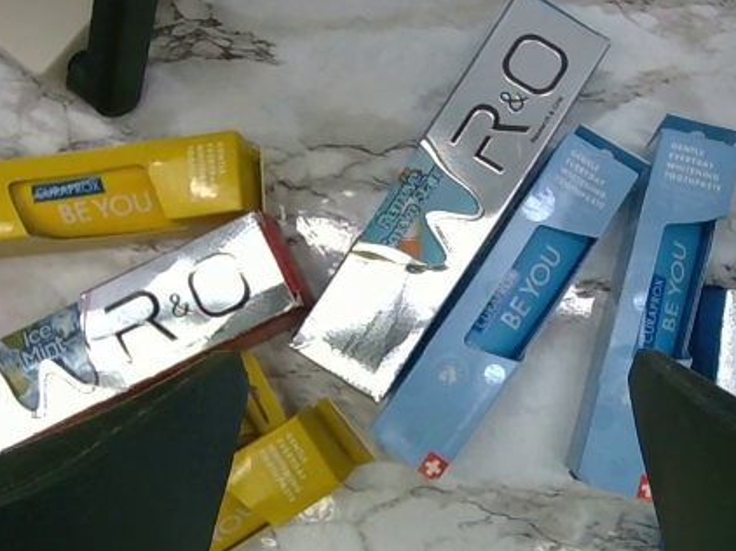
What lateral correction lines the TCP up with the light blue cardboard toothpaste box @ 463,368?
Right 0.7 cm.

So how far away from us is the light blue cardboard toothpaste box @ 463,368 in this picture?
29.3 cm.

